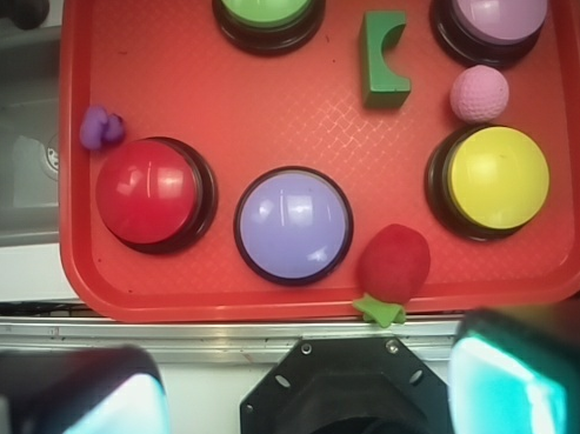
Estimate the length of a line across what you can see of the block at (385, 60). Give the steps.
Physical size ~ 6.9 cm
Edge pixels: (384, 10), (387, 108)
Apparent size = sqrt((387 - 384)**2 + (108 - 10)**2) = 98 px
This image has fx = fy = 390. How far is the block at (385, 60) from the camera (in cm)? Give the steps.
Distance from the camera = focal length * physical size / apparent size = 390 * 6.9 / 98 = 27.5 cm
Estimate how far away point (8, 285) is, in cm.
29.7
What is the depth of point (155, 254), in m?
0.292
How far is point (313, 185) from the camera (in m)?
0.263
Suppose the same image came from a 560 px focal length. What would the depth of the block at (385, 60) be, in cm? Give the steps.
Distance from the camera = focal length * physical size / apparent size = 560 * 6.9 / 98 = 39.4 cm
